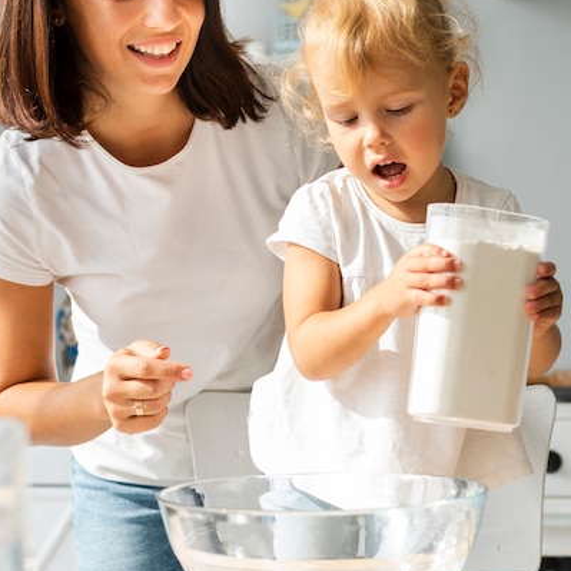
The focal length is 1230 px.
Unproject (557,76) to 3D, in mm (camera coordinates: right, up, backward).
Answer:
(652, 501, -2975)

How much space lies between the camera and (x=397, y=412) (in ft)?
4.10

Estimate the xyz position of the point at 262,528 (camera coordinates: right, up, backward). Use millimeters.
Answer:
(-14, -147, -737)

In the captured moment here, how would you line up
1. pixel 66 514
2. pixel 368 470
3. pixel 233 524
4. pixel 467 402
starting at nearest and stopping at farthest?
pixel 233 524
pixel 467 402
pixel 368 470
pixel 66 514

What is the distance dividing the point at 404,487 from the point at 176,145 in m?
0.72

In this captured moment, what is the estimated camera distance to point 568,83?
9.75 feet

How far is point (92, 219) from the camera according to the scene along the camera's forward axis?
1453 millimetres

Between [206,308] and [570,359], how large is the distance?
167 centimetres

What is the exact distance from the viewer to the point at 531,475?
1.30 meters

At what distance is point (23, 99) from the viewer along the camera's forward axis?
4.65ft

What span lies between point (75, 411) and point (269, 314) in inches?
12.0

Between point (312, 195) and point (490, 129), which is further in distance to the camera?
point (490, 129)

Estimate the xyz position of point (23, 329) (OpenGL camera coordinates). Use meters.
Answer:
(-0.31, -0.05, -1.43)

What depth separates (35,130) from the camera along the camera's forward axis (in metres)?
1.41

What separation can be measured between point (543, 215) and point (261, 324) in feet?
5.44

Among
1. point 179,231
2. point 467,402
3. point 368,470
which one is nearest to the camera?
point 467,402

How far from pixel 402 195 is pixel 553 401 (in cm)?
28

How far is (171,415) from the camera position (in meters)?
1.47

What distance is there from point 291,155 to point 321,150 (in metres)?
0.04

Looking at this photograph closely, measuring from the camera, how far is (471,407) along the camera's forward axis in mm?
998

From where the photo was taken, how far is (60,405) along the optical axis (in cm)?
130

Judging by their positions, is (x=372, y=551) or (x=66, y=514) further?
(x=66, y=514)

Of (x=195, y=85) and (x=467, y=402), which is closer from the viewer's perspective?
(x=467, y=402)
